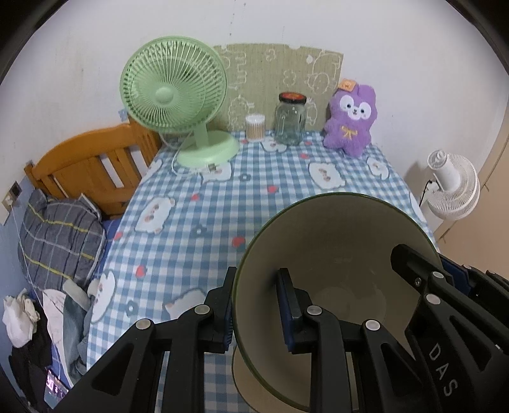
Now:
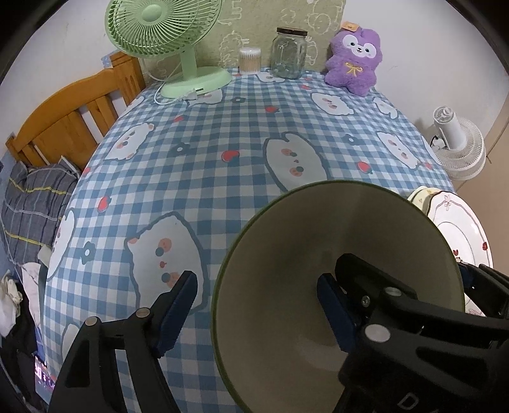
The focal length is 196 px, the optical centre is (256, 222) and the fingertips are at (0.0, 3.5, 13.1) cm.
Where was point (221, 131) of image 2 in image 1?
[231, 215]
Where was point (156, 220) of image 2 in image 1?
[186, 291]
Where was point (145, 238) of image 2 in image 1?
[179, 304]
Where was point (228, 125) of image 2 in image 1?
[237, 208]
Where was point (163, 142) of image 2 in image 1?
[184, 222]
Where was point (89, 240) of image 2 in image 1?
[131, 299]
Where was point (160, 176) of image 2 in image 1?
[185, 255]
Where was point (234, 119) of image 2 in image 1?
[241, 202]
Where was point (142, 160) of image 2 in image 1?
[168, 237]
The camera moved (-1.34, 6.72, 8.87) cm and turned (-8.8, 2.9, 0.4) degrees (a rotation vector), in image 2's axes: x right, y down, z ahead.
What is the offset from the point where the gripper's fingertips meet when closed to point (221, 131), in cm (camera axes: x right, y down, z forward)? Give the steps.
Match in image 1: (231, 215)
Lens distortion: too large to triangulate
Estimated depth ≈ 26.3 cm
Right of the camera ≈ -5.2 cm
Down from the camera ≈ -13.3 cm
Offset = (right, down, depth) − fingertips = (-5.2, -13.3, 26.3) − (0.0, 3.5, 13.1) = (-5.2, -16.8, 13.2) cm
Would the fingertips close on that exact spot? no
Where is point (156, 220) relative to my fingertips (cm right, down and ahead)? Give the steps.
Match in image 1: (186, 291)
Lens distortion: too large to triangulate
Estimated depth ≈ 19.1 cm
Right of the camera ≈ -10.8 cm
Down from the camera ≈ -0.2 cm
Offset = (right, down, depth) − fingertips = (-10.8, -0.2, 19.1) − (0.0, 3.5, 13.1) = (-10.8, -3.7, 6.0) cm
Would the fingertips close on that exact spot? no
